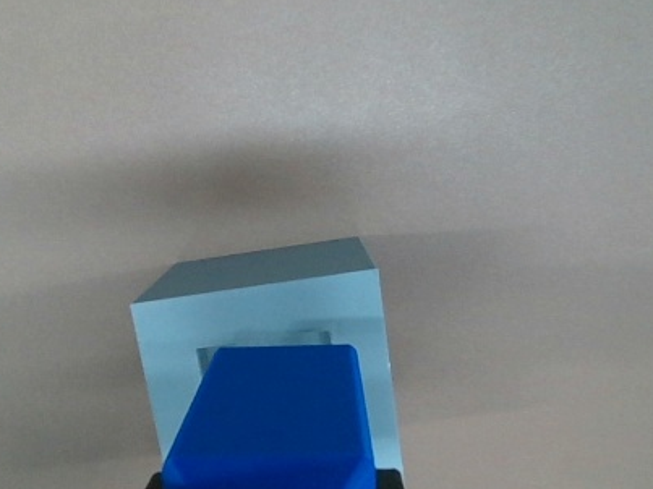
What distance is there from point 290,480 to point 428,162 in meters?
0.20

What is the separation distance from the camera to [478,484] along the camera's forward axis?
32.2cm

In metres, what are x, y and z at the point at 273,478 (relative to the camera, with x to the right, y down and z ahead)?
(-0.011, 0.048, 0.126)

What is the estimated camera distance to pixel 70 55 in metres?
0.28

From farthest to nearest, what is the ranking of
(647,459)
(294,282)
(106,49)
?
(647,459) → (106,49) → (294,282)

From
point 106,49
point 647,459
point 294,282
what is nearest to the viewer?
point 294,282

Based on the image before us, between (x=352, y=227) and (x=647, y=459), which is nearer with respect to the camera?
(x=352, y=227)

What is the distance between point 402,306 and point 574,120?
11.9 cm

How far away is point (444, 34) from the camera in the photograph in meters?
0.29

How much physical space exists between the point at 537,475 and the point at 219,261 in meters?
0.20

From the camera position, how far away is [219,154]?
292 millimetres

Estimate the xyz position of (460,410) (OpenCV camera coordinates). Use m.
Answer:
(0.068, 0.085, 0.315)

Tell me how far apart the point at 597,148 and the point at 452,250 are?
83mm

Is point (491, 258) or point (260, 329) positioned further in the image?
point (491, 258)

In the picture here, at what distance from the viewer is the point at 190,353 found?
9.00 inches

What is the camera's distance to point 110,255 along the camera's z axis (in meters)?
0.30

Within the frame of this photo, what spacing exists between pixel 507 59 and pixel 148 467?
26.7 cm

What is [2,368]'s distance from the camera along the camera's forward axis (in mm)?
305

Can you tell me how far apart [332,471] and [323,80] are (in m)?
0.20

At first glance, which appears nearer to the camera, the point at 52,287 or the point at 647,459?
the point at 52,287

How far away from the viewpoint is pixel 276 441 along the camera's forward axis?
136mm

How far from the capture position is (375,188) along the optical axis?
297 millimetres

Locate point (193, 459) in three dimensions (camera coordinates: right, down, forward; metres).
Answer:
(-0.028, 0.045, 0.129)
